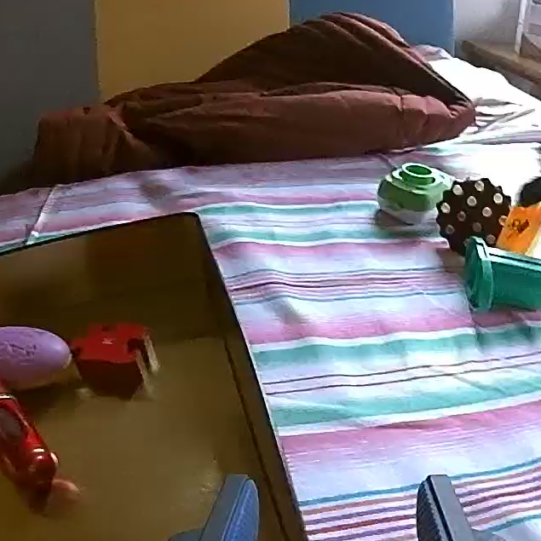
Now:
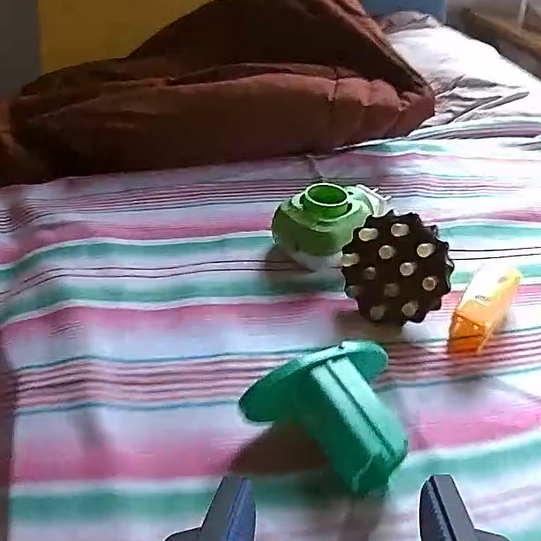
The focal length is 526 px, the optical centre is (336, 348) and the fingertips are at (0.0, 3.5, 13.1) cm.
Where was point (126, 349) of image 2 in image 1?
[292, 267]
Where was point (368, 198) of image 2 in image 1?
[443, 177]
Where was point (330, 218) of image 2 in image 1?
[424, 185]
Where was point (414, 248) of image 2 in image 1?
[491, 197]
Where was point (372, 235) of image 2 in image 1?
[460, 191]
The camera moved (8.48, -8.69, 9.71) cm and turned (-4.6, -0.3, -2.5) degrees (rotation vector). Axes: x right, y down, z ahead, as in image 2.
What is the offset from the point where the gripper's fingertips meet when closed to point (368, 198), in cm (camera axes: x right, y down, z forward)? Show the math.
Same point in image 1: (443, 177)
Lens distortion: too large to triangulate
Depth ≈ 33.7 cm
Right of the camera ≈ 2.1 cm
Down from the camera ≈ -9.9 cm
From the fingertips = (right, down, depth) − fingertips = (2.1, -9.9, 33.7) − (0.0, 3.5, 13.1) = (2.1, -13.4, 20.6) cm
Between the fingers? no
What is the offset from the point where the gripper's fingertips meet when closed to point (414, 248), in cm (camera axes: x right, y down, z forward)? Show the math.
Same point in image 1: (491, 197)
Lens distortion: too large to triangulate
Depth ≈ 28.0 cm
Right of the camera = (x − centre x) × depth / focal length = (414 − 336) × 28.0 / 526 = 4.2 cm
Down from the camera = (y − centre y) × depth / focal length = (248 − 348) × 28.0 / 526 = -5.3 cm
From the fingertips = (right, down, depth) − fingertips = (4.2, -5.3, 28.0) − (0.0, 3.5, 13.1) = (4.2, -8.8, 14.9) cm
Between the fingers? no
